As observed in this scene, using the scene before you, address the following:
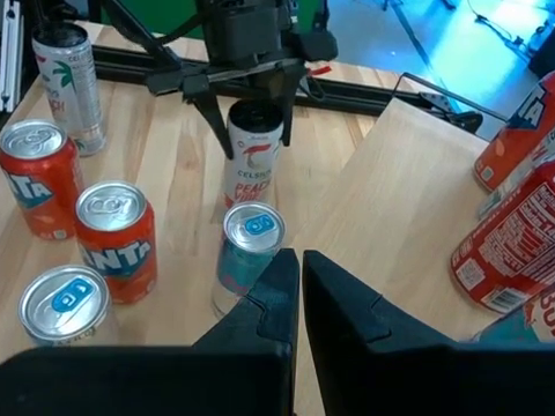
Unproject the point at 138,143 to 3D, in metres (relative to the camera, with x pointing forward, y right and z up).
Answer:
(0.531, -0.200, 0.092)

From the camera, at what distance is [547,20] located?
11.599 ft

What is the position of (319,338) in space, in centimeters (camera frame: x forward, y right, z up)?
(8.6, 1.0, -3.0)

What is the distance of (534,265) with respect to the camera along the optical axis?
23.4cm

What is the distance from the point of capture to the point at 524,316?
0.687ft

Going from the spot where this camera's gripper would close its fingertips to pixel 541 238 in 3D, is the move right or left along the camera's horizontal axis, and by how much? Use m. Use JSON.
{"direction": "right", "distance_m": 0.149}

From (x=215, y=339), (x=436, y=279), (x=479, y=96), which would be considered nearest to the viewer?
(x=215, y=339)

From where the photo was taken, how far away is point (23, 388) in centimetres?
3.4

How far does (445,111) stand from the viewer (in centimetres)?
72.3

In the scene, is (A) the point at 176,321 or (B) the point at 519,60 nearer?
(A) the point at 176,321

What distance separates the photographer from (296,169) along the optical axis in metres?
0.56

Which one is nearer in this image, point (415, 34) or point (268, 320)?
point (268, 320)

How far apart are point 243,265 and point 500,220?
18.8 centimetres

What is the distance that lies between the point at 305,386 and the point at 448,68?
3252 mm

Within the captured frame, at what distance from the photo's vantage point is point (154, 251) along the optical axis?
350mm

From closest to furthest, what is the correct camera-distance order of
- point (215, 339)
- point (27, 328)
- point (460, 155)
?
point (215, 339) < point (27, 328) < point (460, 155)

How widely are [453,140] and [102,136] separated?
445 mm

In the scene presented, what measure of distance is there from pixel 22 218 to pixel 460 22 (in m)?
4.35

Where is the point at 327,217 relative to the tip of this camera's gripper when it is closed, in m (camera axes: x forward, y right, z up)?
(0.203, 0.033, 0.009)

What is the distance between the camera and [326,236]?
299mm

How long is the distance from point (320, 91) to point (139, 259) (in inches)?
18.98

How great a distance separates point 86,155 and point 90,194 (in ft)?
0.70

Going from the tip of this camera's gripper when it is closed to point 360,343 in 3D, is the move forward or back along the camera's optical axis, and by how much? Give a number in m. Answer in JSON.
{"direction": "back", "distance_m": 0.049}

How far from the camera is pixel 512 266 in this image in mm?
244

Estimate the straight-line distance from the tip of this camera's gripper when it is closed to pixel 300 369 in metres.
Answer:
0.14

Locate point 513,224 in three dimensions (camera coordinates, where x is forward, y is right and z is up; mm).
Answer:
(238, 150, -11)

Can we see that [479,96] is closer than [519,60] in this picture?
Yes
